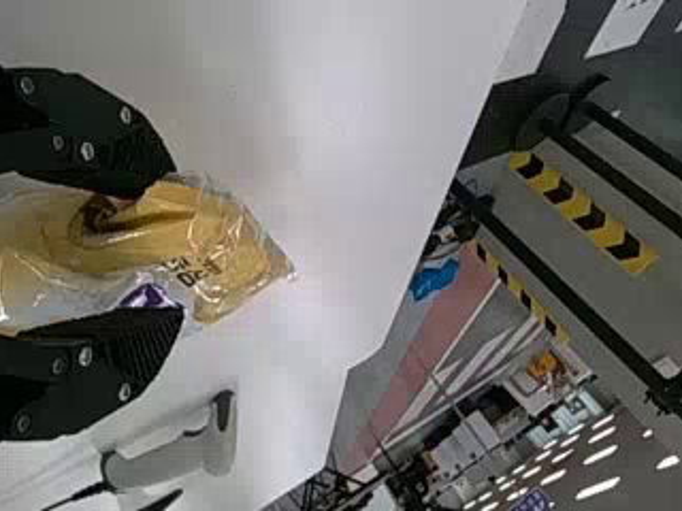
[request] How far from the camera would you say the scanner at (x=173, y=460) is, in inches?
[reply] approx. 20.9 in
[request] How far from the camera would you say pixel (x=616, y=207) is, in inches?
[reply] approx. 85.1 in
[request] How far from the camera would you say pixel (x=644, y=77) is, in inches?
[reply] approx. 101.5 in
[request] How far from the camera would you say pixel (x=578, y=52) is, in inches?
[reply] approx. 77.8 in
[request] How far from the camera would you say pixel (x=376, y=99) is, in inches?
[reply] approx. 13.5 in
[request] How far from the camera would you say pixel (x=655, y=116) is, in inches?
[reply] approx. 125.1 in
